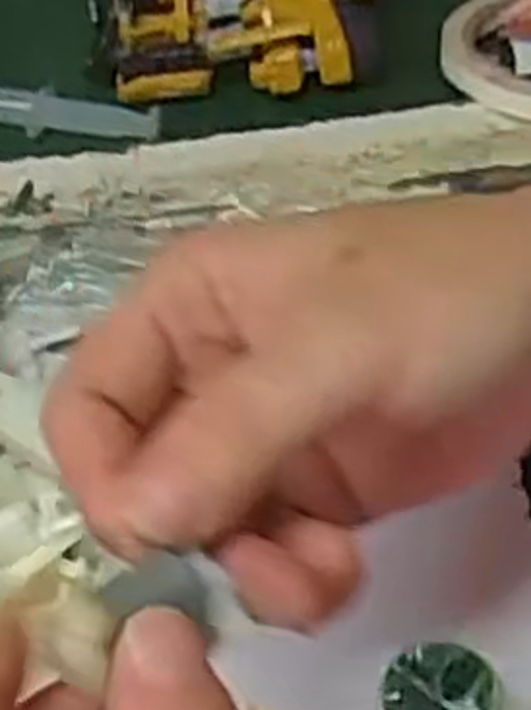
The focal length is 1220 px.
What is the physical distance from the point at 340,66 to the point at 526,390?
0.266m

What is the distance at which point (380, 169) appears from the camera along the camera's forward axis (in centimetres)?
46.0

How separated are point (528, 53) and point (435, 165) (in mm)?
85

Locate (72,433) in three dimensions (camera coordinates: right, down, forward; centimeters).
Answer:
(-3.8, 1.6, 23.8)

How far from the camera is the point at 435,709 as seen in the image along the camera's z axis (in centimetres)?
32.8

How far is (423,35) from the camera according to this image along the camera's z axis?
51.4 cm

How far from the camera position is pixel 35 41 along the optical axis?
1.795 feet

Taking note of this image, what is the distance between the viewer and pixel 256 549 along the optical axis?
8.77 inches

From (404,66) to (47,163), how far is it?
0.152 meters

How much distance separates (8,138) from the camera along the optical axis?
0.496 meters

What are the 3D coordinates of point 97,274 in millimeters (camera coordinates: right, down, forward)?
(-61, -29, 443)

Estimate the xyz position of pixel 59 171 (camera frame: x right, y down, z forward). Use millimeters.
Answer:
(-79, -69, 465)

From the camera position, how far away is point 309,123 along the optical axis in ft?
1.604

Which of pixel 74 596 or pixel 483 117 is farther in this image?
pixel 483 117

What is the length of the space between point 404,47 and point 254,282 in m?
0.287

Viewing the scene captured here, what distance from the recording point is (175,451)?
22.0 cm

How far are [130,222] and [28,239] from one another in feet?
0.125

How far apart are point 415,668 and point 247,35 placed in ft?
0.892

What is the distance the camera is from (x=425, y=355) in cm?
23.5
